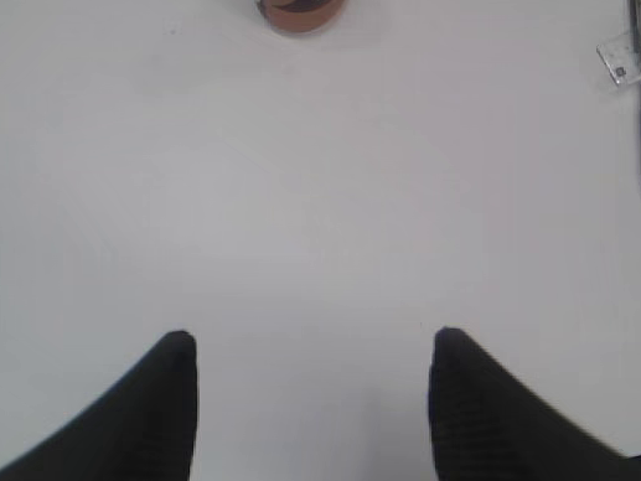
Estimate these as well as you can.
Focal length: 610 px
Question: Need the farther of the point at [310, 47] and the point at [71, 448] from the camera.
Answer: the point at [310, 47]

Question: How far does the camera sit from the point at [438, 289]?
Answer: 14.1 inches

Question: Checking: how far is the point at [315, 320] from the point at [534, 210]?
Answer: 5.6 inches

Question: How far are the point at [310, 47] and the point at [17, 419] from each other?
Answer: 10.9 inches

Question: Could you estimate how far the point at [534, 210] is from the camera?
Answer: 14.2 inches

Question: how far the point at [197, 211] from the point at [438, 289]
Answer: 5.9 inches

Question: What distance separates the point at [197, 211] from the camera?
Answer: 14.2 inches

